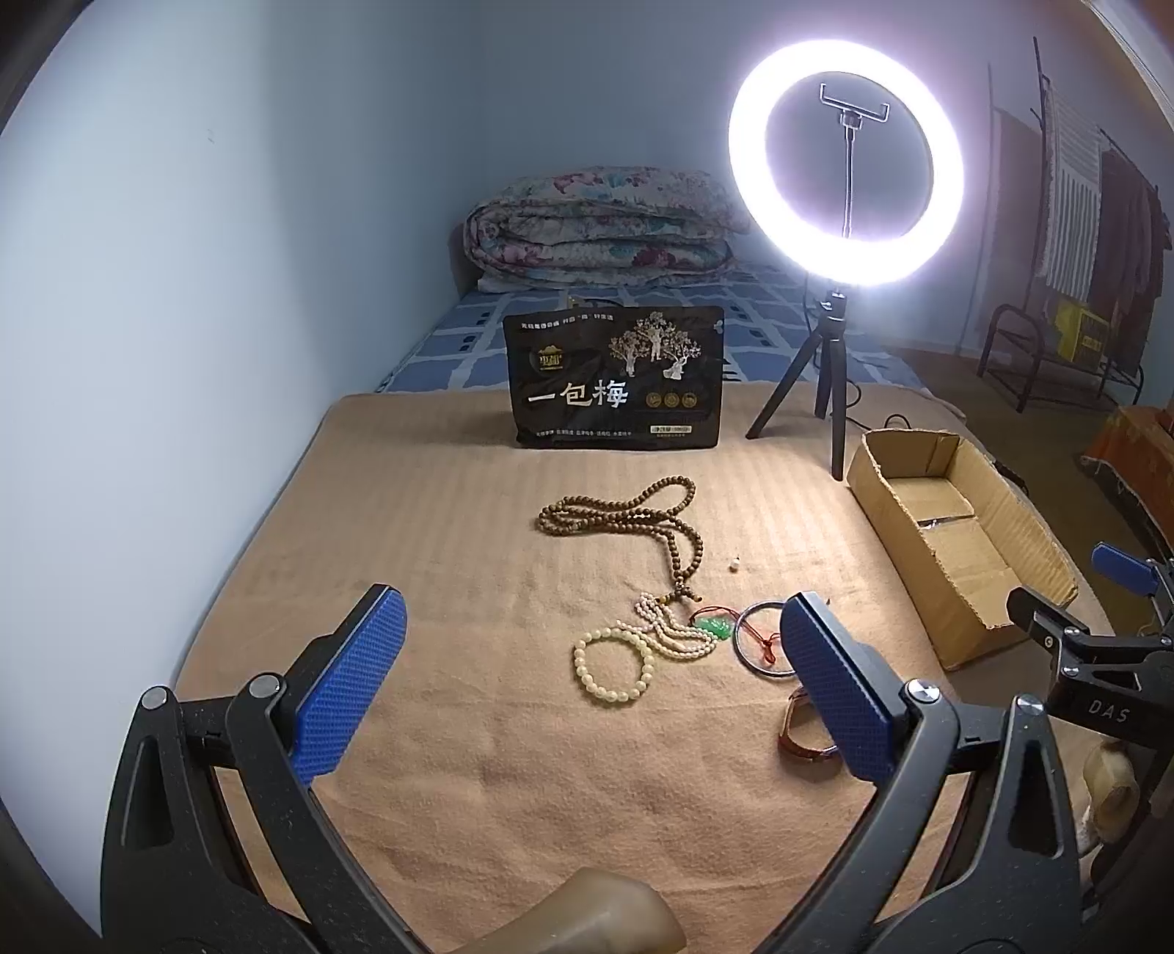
Measured horizontally, which side edge of the photo is a longer distance from the brown-strap watch: left or right?
Left
If you swept your eyes down from the top edge of the picture, which of the small white bead located at 732,566 or the brown-strap watch would you come to first?
The small white bead
Would a gripper entering from the left border of the photo reach the box located at 954,529 sooner than one entering from the right border?
No
Would the brown-strap watch be on the right or left hand side of a person looking over the camera's shoulder?
Right
To move the box located at 954,529 to the centre of the picture, should it be slid left or right?
Left
